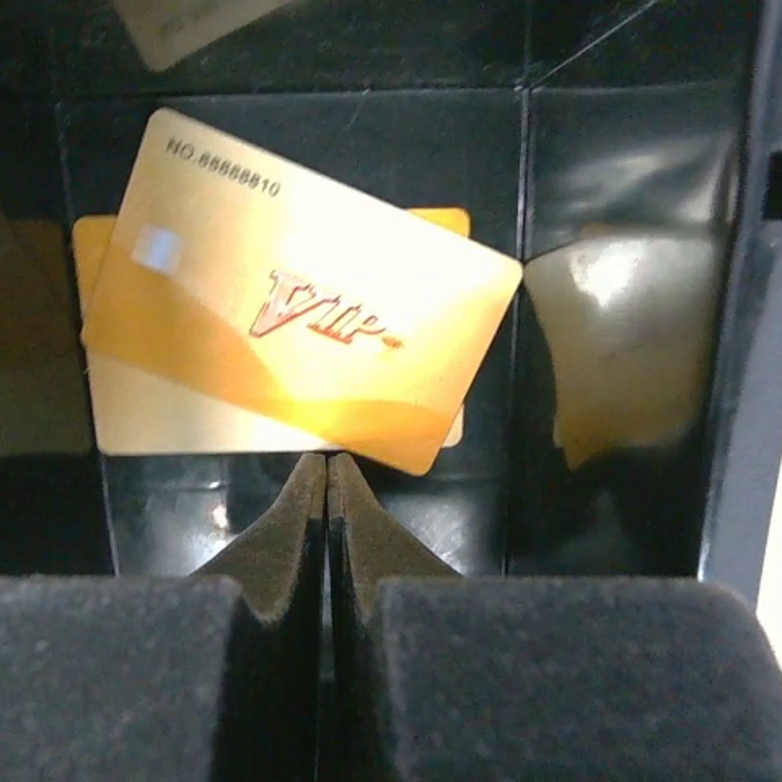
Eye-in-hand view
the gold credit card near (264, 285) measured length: 85 mm.
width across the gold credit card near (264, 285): 53 mm.
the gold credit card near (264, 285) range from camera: 140 mm.
